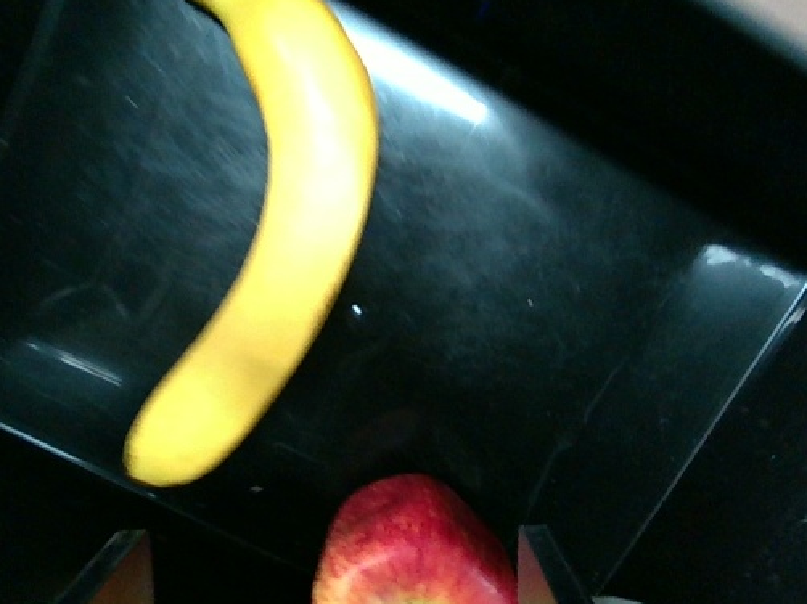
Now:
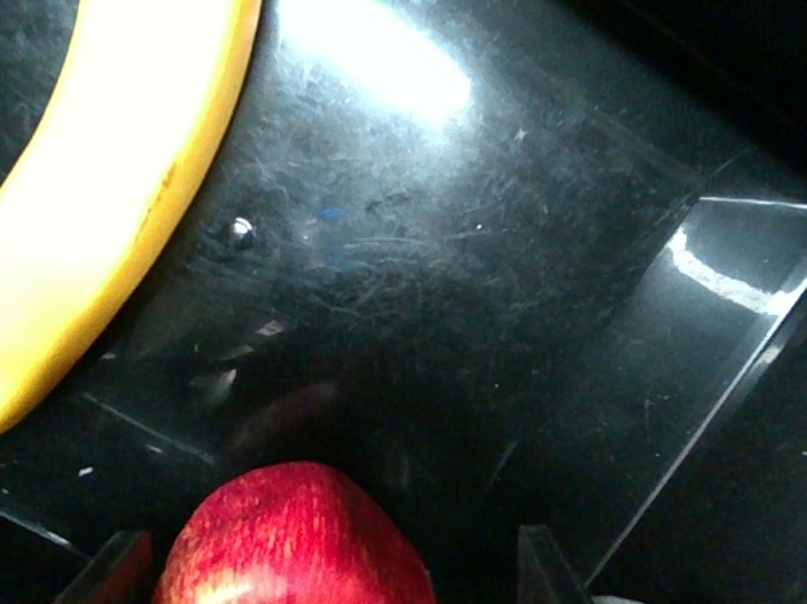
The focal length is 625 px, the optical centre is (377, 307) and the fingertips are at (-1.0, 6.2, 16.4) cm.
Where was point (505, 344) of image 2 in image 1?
[553, 384]
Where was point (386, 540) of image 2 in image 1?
[476, 526]
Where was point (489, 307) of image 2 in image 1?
[540, 358]
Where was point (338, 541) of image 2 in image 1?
[447, 524]
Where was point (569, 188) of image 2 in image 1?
[595, 272]
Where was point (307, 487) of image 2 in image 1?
[421, 490]
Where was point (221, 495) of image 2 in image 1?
[358, 498]
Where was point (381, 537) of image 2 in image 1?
[472, 524]
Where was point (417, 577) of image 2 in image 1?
[497, 549]
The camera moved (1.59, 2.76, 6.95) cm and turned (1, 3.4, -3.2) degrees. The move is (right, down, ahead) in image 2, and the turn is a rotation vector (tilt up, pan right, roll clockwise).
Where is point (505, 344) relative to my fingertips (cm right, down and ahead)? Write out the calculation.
Same point in image 1: (553, 384)
Lens distortion: small
Corrected for the turn = (553, 384) rotated by (-1, -3.4, 3.2) degrees = (509, 402)
Parallax in y = 402 - 344 = 58 px
Pixels from centre = 402 - 307 = 95 px
Depth = (focal length × move down - pixels from centre × move ahead) / parallax = (625 × 2.76 - 95 × 6.95) / 58 = (1725 - 660.25) / 58 = 1064.75 / 58 = 18.4 cm
Right of the camera = (x - centre x) × depth / focal length = (505 - 377) × 18.4 / 625 = 3.8 cm
Down from the camera = (y - centre y) × depth / focal length = (344 - 307) × 18.4 / 625 = 1.1 cm
Offset = (right, down, depth) - fingertips = (3.8, 1.1, 18.4) - (-1.0, 6.2, 16.4) = (4.8, -5.1, 2.0) cm
Would the fingertips close on that exact spot? no
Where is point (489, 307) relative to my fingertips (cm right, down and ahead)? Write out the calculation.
Same point in image 1: (540, 358)
Lens distortion: small
Corrected for the turn = (540, 358) rotated by (-1, -3.4, 3.2) degrees = (498, 376)
Parallax in y = 376 - 307 = 69 px
Pixels from centre = 376 - 307 = 69 px
Depth = (focal length × move down - pixels from centre × move ahead) / parallax = (625 × 2.76 - 69 × 6.95) / 69 = (1725 - 479.55) / 69 = 1245.45 / 69 = 18.1 cm
Right of the camera = (x - centre x) × depth / focal length = (489 - 377) × 18.1 / 625 = 3.2 cm
Down from the camera = (y - centre y) × depth / focal length = (307 - 307) × 18.1 / 625 = 0.0 cm
Offset = (right, down, depth) - fingertips = (3.2, 0.0, 18.1) - (-1.0, 6.2, 16.4) = (4.2, -6.2, 1.7) cm
Would the fingertips close on that exact spot? no
